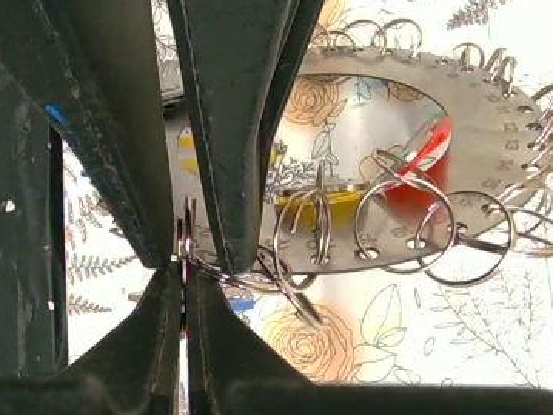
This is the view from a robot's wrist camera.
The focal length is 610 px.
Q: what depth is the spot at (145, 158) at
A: That's 117 millimeters.
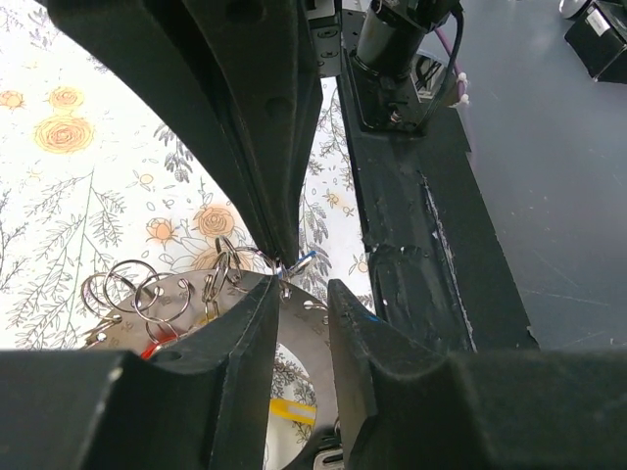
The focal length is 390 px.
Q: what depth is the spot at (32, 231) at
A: That's 254 millimeters.
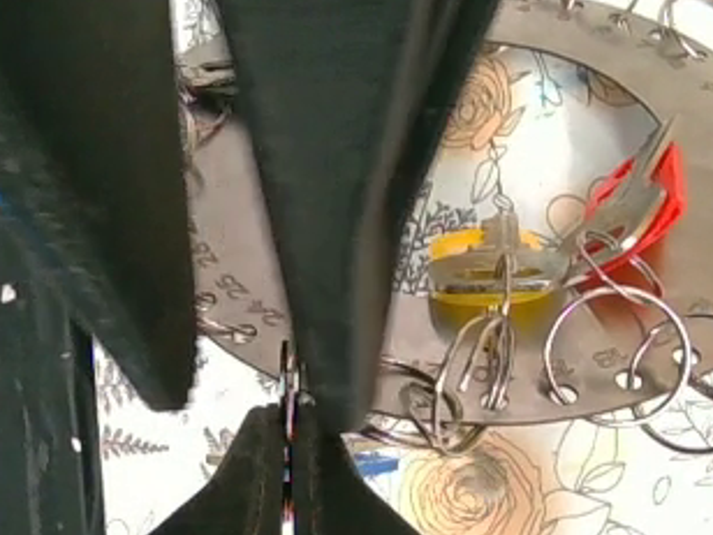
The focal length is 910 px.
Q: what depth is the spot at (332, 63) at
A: That's 80 millimeters.
